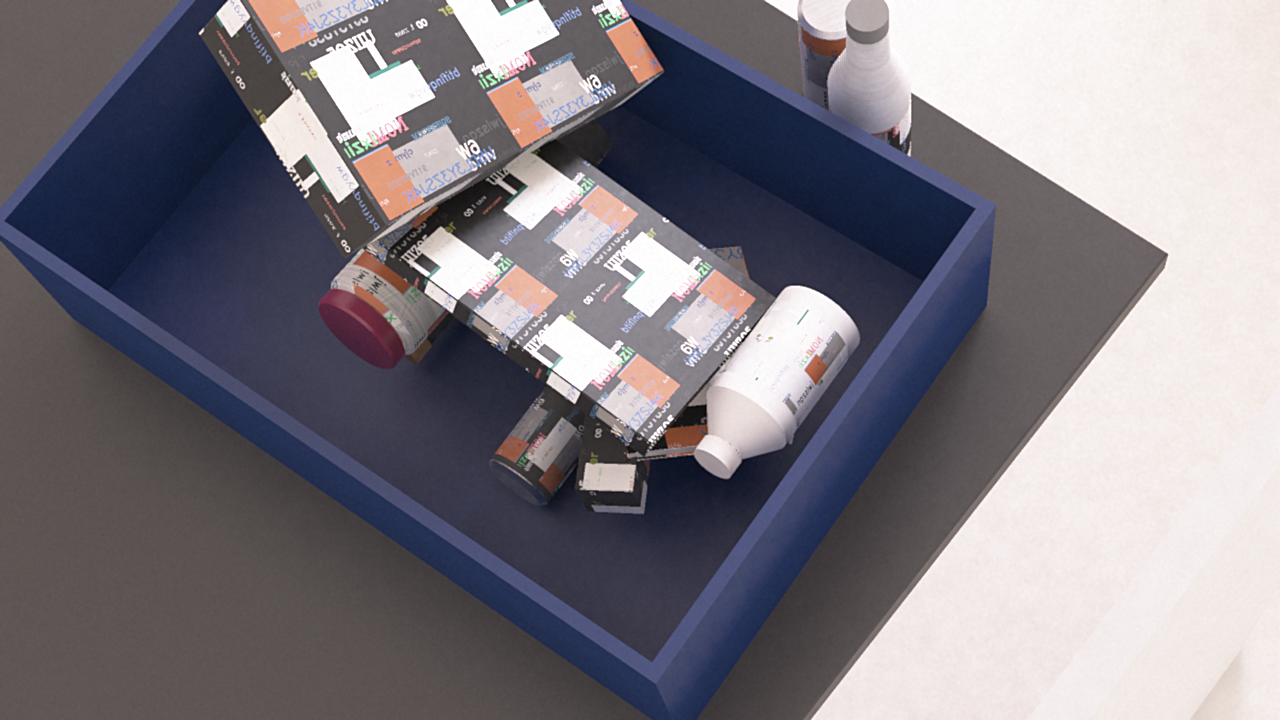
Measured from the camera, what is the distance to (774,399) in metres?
1.371

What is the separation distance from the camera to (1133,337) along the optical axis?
2.320 metres

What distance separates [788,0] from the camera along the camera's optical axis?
2.543 metres

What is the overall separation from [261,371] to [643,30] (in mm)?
401

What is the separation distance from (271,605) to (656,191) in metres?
0.436

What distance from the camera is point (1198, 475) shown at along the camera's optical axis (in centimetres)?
224.9

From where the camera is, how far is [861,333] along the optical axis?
1.547 m

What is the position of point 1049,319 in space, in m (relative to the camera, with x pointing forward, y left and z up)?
(1.537, -0.308, 0.030)

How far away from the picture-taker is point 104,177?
155.4 cm

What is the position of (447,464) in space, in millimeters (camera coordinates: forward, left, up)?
(1546, 145, -79)

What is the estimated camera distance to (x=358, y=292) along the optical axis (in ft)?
4.758

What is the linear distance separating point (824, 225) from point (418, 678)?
463mm

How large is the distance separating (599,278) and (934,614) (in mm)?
961

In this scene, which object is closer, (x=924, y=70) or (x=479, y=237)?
(x=479, y=237)

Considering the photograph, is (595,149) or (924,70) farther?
(924,70)

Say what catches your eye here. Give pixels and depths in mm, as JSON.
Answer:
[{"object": "bottle", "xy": [775, 378], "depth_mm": 1375}]

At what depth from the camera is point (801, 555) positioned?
4.783ft

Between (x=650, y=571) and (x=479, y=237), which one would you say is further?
(x=650, y=571)
